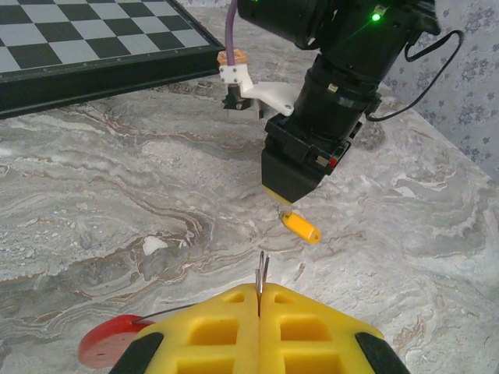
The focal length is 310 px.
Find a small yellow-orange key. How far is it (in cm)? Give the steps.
Position in the image: (297, 224)
Edge pixels: (281, 213), (319, 240)
Apparent size = sqrt((319 - 281)**2 + (240 - 213)**2) = 47 px
Actual size ~ 5.1 cm
Distance from the camera = focal length * actual size / apparent size = 310 * 5.1 / 47 = 33.6 cm
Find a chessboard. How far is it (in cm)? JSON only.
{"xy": [70, 51], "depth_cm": 34.6}
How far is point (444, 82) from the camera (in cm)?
64.1
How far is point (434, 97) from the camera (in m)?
0.663
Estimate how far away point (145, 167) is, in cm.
33.4
